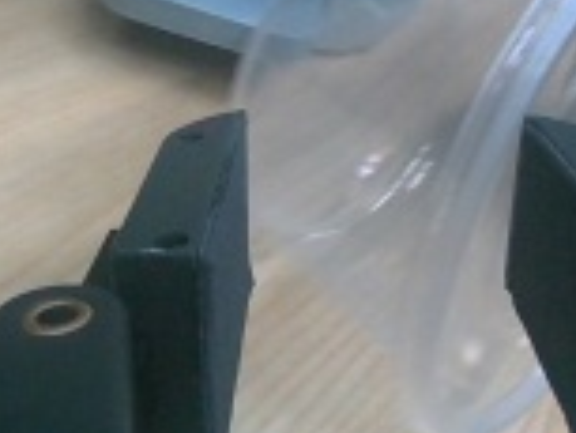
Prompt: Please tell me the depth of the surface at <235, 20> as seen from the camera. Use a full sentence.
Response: The surface at <235, 20> lies at roughly 23.0 centimeters from the camera.

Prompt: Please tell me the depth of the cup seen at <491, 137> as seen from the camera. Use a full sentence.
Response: The cup seen at <491, 137> lies at roughly 12.3 centimeters from the camera.

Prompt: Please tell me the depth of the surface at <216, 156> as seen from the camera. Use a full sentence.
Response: The surface at <216, 156> lies at roughly 9.5 centimeters from the camera.

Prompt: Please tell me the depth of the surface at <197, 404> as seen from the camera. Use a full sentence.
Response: The surface at <197, 404> lies at roughly 8.2 centimeters from the camera.

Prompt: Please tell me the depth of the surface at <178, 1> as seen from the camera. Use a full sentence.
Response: The surface at <178, 1> lies at roughly 22.6 centimeters from the camera.

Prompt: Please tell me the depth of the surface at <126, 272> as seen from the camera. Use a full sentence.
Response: The surface at <126, 272> lies at roughly 7.7 centimeters from the camera.

